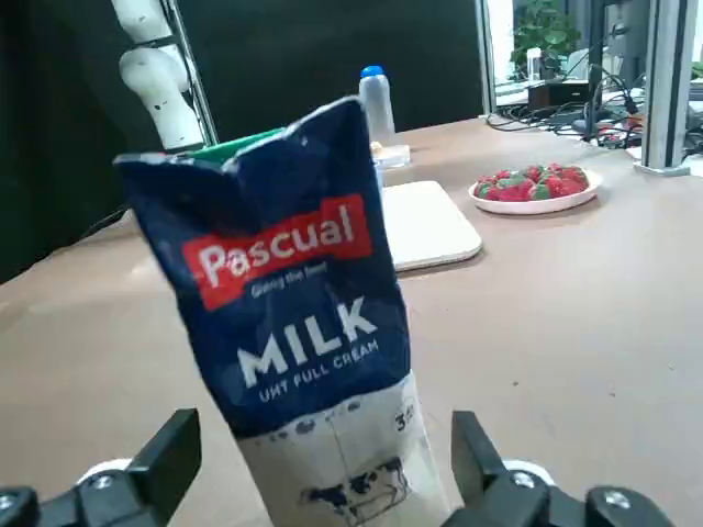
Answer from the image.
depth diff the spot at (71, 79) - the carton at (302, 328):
872 mm
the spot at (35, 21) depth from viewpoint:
919 mm
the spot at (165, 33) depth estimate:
1109 mm
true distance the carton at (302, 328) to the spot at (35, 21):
1173 mm
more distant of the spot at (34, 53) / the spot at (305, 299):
The spot at (34, 53)
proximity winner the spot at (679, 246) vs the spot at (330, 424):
The spot at (330, 424)
